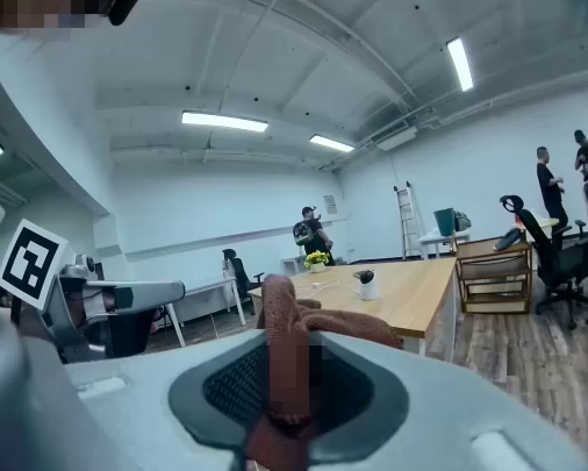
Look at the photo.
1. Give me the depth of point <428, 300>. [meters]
0.465
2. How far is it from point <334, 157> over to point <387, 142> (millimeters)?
1364
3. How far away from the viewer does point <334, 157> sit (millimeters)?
4303
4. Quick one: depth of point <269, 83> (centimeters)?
216.8
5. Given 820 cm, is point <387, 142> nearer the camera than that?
Yes.
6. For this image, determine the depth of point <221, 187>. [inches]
130.0
